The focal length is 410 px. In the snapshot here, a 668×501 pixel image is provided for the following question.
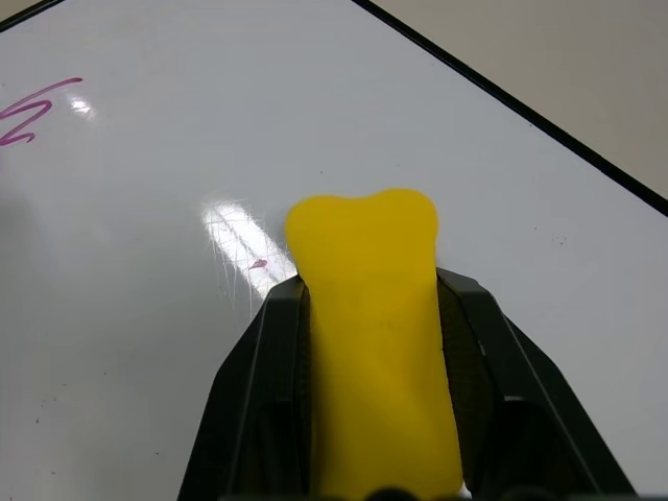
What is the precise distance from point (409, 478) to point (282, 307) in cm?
3.9

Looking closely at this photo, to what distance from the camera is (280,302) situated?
0.080 metres

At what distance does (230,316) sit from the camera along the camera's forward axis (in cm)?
11.0

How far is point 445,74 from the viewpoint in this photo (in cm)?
14.4

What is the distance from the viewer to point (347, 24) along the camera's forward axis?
0.156 m

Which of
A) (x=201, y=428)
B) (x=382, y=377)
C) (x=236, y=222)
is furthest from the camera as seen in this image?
(x=236, y=222)

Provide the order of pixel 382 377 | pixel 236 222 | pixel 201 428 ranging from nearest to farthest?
pixel 201 428 → pixel 382 377 → pixel 236 222

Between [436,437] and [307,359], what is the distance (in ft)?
0.096

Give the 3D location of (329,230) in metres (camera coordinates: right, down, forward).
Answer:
(0.000, -0.005, 0.098)

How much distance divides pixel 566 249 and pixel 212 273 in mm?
98

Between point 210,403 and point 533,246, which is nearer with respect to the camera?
point 210,403

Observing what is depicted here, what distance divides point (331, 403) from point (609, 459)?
46 millimetres

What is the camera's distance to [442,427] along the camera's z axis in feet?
0.260

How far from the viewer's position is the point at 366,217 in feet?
0.324

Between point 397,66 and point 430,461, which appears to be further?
point 397,66

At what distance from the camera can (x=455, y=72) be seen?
0.144 m

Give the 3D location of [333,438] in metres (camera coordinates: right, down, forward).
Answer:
(0.001, 0.037, 0.079)

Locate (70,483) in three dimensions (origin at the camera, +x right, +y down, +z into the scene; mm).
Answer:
(-59, 54, 93)

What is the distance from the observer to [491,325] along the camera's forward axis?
0.071 meters

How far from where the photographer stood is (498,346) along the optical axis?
0.067 metres

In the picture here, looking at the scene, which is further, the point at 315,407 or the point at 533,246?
the point at 533,246

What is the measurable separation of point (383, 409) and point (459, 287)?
0.093ft

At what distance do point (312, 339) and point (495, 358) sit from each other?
0.121 ft
